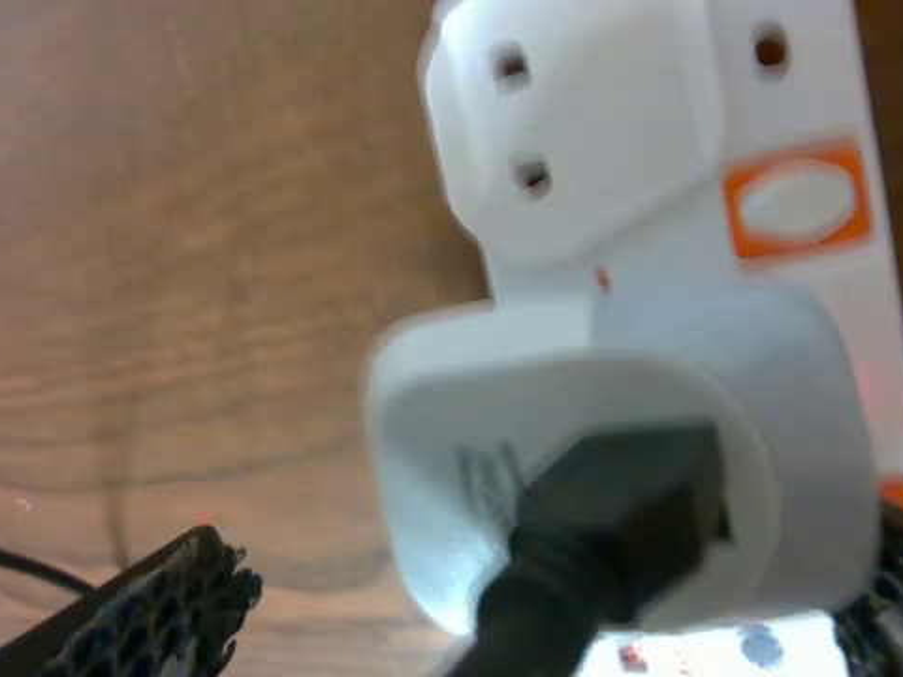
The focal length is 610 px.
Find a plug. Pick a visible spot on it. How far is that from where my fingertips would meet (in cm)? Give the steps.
Where the fingertips would meet: pixel (501, 559), depth ≈ 9.5 cm
Plug: pixel (572, 87), depth ≈ 9.7 cm
Forward = object depth - fingertip depth = 9.7 - 9.5 = 0.2 cm
Right of the fingertips ≈ 1.1 cm
Down from the fingertips ≈ -7.4 cm
Total distance = sqrt(forward^2 + right^2 + down^2) = sqrt(0.2^2 + 1.1^2 + (-7.4)^2) = 7.5 cm
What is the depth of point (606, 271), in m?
0.102
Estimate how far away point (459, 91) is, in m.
0.103
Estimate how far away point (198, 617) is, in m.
0.088
